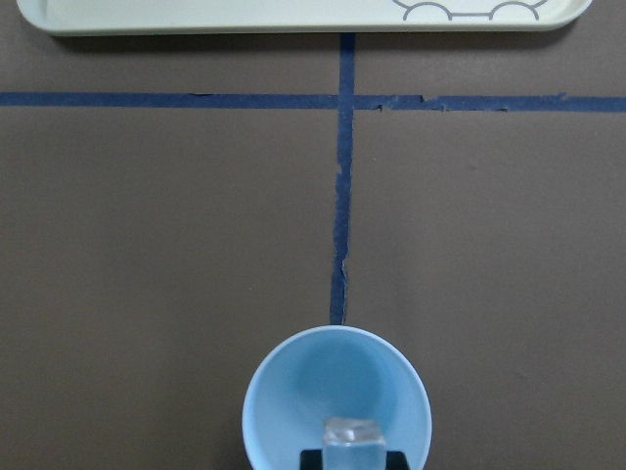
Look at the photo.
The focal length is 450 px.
Input: Could you work out the distance between the surface at 185,328 and the surface at 378,127 in metres? Roughly is fine.
Output: 0.17
Input: What's the distance from my viewpoint to the surface at 242,88 in metres? Roughly is fine.
Output: 0.30
Input: Depth reading at the surface at 610,183 in metres? Roughly is fine.
Output: 0.27
Input: Need depth of the surface at 58,197 from the camera. Measure in metres. Roughly is fine.
Output: 0.30
Input: Camera distance of the surface at 423,34 in metres? Roughly is fine.
Output: 0.29
Input: Could you tell me how far apart the surface at 423,34 and the surface at 58,197 really are in metres? Roughly is fine.
Output: 0.26
Input: Compute the depth of the surface at 378,127 in camera coordinates. Measure in metres. Roughly is fine.
Output: 0.29
Input: How far off is the surface at 185,328 from whoever took this picture in metres? Roughly is fine.
Output: 0.28
